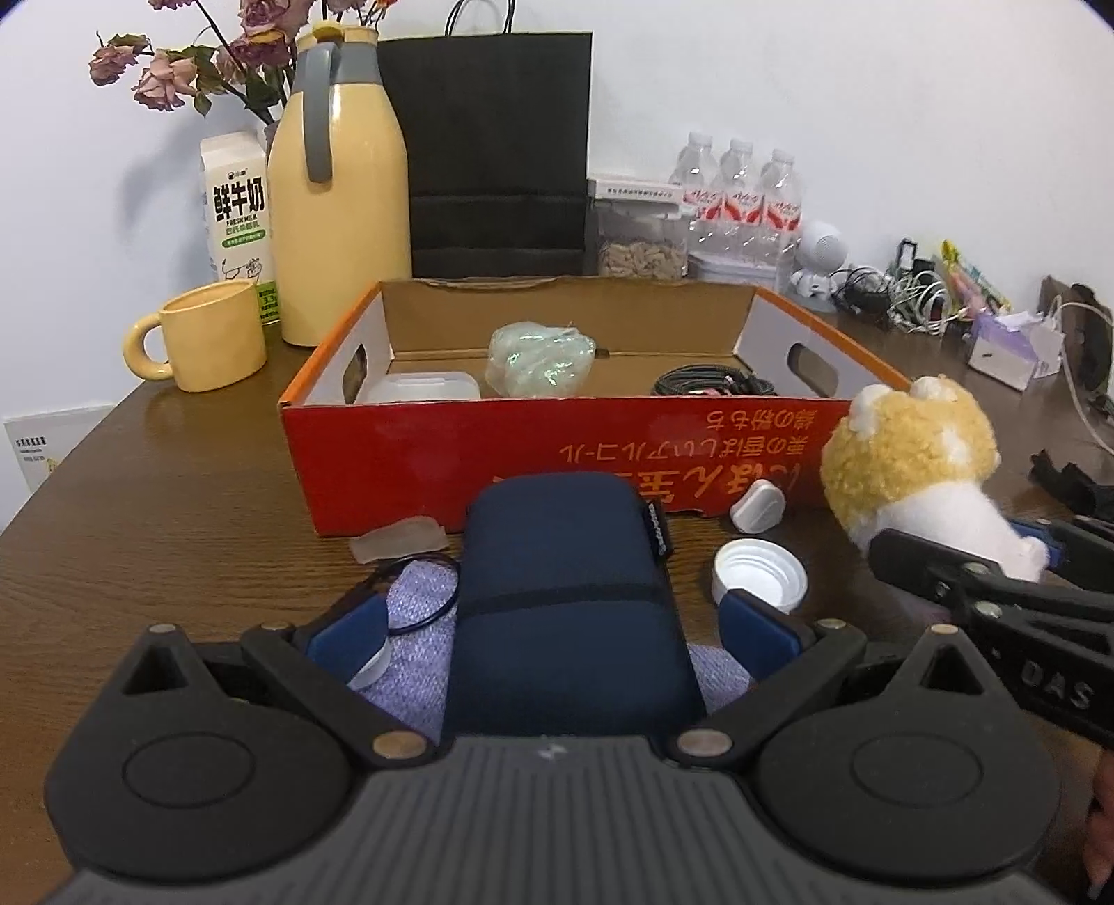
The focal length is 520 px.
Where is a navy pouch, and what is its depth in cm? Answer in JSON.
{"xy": [570, 639], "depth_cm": 14.2}
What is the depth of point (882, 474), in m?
0.16
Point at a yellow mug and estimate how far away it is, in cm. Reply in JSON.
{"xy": [210, 328], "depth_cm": 34.8}
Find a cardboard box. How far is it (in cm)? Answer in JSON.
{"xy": [381, 463], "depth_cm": 20.9}
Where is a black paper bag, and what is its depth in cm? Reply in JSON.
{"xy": [493, 111], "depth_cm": 46.8}
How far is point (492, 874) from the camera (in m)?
0.04
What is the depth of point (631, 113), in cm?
56.6
